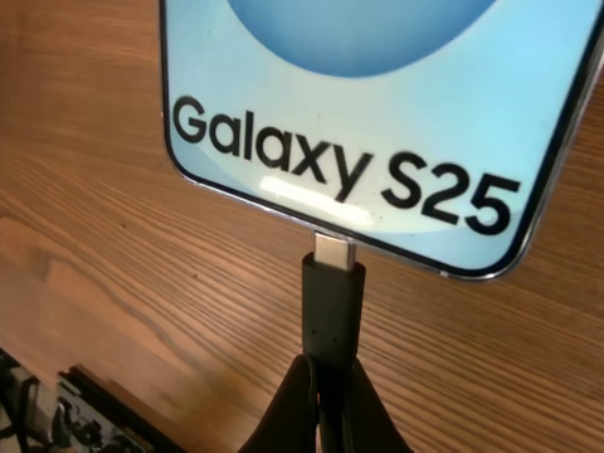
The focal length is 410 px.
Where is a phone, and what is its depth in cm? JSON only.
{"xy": [375, 115], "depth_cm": 6.2}
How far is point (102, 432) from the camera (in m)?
0.42
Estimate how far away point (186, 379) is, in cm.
38.3
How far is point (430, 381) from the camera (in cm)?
27.1
